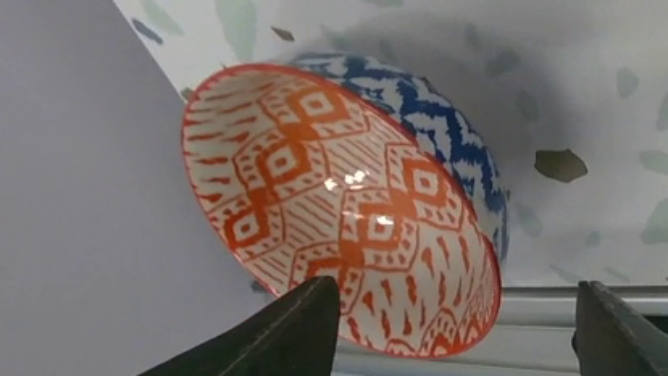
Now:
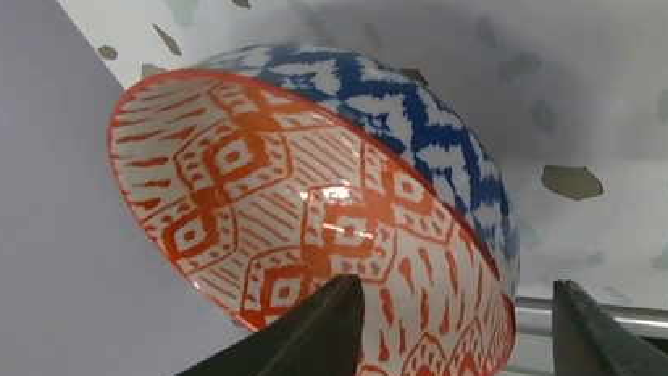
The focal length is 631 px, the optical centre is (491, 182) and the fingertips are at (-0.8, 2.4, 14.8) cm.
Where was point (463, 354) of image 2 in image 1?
[470, 316]
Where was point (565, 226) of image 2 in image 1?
[562, 210]
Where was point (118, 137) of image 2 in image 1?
[188, 136]
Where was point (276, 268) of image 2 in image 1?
[318, 260]
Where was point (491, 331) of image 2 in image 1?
[489, 290]
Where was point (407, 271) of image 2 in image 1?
[428, 259]
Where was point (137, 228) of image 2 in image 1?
[204, 219]
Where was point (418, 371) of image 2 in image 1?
[435, 339]
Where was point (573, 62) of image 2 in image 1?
[544, 54]
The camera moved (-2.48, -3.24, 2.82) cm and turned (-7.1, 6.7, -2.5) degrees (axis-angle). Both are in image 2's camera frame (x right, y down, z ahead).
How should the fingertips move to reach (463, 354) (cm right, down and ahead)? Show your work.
Same point in image 1: (470, 316)
Lens distortion: small
Corrected for the turn = (470, 316) rotated by (7.1, -6.7, 2.5) degrees = (392, 234)
Parallax in y = 234 - 354 = -120 px
Pixels from centre = 234 - 182 = 52 px
Depth = (focal length × move down - pixels from centre × move ahead) / parallax = (631 × (-3.24) - 52 × 2.82) / (-120) = (-2044.44 - 146.64) / (-120) = -2191.08 / (-120) = 18.3 cm
Right of the camera = (x - centre x) × depth / focal length = (463 - 491) × 18.3 / 631 = -0.8 cm
Down from the camera = (y - centre y) × depth / focal length = (354 - 182) × 18.3 / 631 = 5.0 cm
From the fingertips = (right, down, depth) - fingertips = (-0.8, 5.0, 18.3) - (-0.8, 2.4, 14.8) = (0.0, 2.6, 3.5) cm
Between the fingers? no
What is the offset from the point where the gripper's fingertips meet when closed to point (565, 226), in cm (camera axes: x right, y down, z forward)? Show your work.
Same point in image 1: (562, 210)
Lens distortion: small
Corrected for the turn = (562, 210) rotated by (7.1, -6.7, 2.5) degrees = (488, 133)
Parallax in y = 133 - 226 = -93 px
Pixels from centre = 133 - 182 = -49 px
Depth = (focal length × move down - pixels from centre × move ahead) / parallax = (631 × (-3.24) - (-49) × 2.82) / (-93) = (-2044.44 - (-138.18)) / (-93) = -1906.26 / (-93) = 20.5 cm
Right of the camera = (x - centre x) × depth / focal length = (565 - 491) × 20.5 / 631 = 2.4 cm
Down from the camera = (y - centre y) × depth / focal length = (226 - 182) × 20.5 / 631 = 1.4 cm
From the fingertips = (right, down, depth) - fingertips = (2.4, 1.4, 20.5) - (-0.8, 2.4, 14.8) = (3.2, -1.0, 5.7) cm
Between the fingers? no
